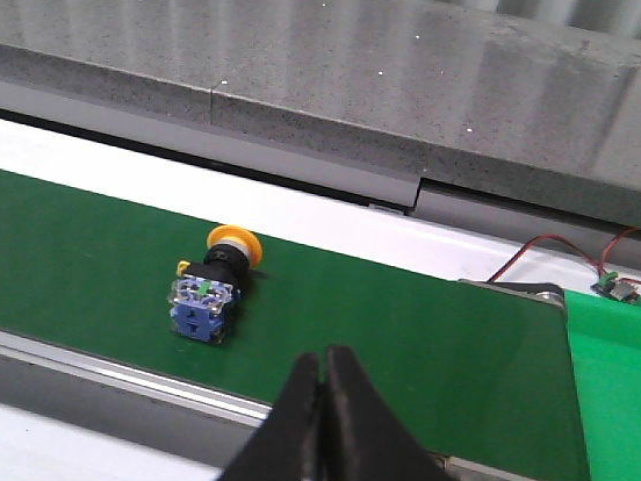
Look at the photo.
Q1. I want to know how far the point at (x=160, y=112) is from the camera.
A1. 60.0 cm

Q2. How far away from the viewer does the small connector seen at (x=613, y=278) sit?
A2. 54.6 cm

Q3. how far away is the point at (x=502, y=446) from the camera in this shot
A3. 31.0 cm

Q4. How far away from the viewer does the point at (x=509, y=71) sit?
A4. 76.6 cm

Q5. Is the point at (x=476, y=99) less than 100 cm from the camera?
A5. Yes

